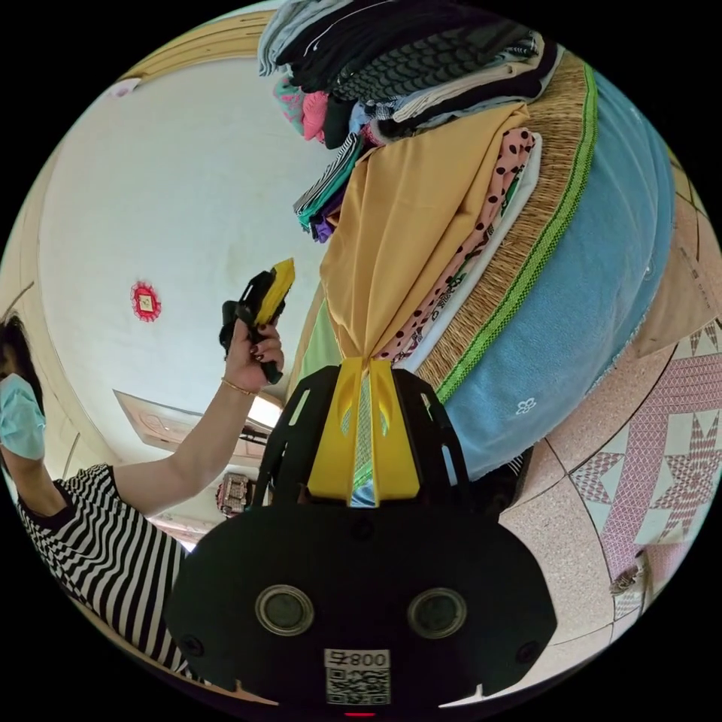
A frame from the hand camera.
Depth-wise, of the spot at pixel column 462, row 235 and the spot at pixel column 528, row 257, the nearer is the spot at pixel column 528, row 257.
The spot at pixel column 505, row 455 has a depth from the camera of 23.9 cm.
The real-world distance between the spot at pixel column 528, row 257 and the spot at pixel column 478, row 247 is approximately 4.7 cm.
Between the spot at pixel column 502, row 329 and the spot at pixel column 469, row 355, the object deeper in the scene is the spot at pixel column 469, row 355.
